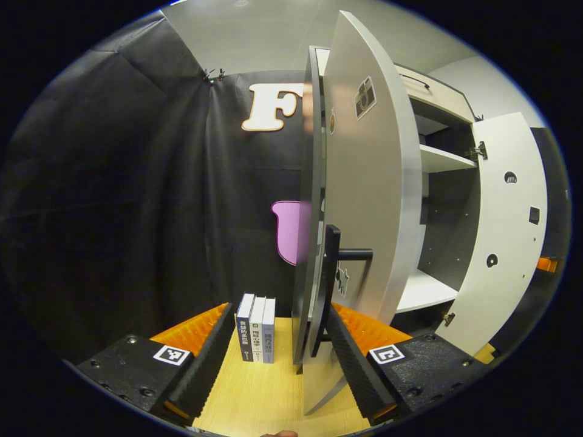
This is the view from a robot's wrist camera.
Measured from the camera, the point at 241,261 is sixty-one centimetres away.
The scene depth at the point at 430,152 is thirty centimetres.
Checking the point at 444,244 against the point at 300,323, the one with less depth is the point at 300,323.
The camera's distance to the point at 268,165 is greater than its distance to the point at 116,179 by thirty-six centimetres.
The point at 156,312 sits thirty-two centimetres from the camera.
